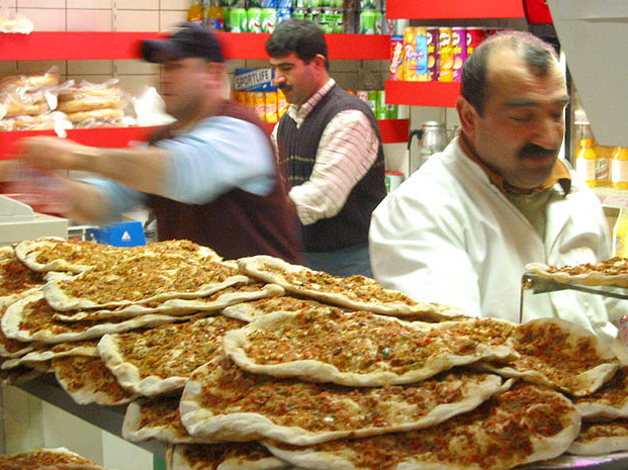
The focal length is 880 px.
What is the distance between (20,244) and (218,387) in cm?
112

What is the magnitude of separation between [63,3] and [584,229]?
3.61 m

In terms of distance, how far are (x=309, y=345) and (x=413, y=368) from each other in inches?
6.7

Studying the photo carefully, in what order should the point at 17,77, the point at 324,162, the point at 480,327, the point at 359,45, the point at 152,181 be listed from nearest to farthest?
the point at 480,327
the point at 152,181
the point at 324,162
the point at 17,77
the point at 359,45

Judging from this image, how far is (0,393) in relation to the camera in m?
1.89

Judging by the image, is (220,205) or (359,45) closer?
(220,205)

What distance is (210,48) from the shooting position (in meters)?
2.52

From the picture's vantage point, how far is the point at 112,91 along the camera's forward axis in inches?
187

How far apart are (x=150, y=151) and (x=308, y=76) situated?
4.89 ft

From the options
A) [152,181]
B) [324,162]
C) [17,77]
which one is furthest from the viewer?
[17,77]

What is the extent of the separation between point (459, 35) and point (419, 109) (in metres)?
1.05

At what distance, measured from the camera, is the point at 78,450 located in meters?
1.83

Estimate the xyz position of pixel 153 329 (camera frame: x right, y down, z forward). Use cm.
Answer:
(-29, 17, 161)

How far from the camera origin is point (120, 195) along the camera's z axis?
247 cm

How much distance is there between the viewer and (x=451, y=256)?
2.23 metres

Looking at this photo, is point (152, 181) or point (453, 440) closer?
point (453, 440)

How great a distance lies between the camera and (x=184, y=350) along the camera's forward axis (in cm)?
148

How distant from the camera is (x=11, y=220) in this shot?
2.85 metres

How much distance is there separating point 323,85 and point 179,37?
1.14 metres

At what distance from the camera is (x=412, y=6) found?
5021mm

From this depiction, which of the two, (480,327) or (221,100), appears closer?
(480,327)

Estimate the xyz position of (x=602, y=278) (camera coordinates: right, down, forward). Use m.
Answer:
(0.48, 0.07, 1.47)

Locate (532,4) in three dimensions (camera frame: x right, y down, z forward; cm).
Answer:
(97, -102, 390)
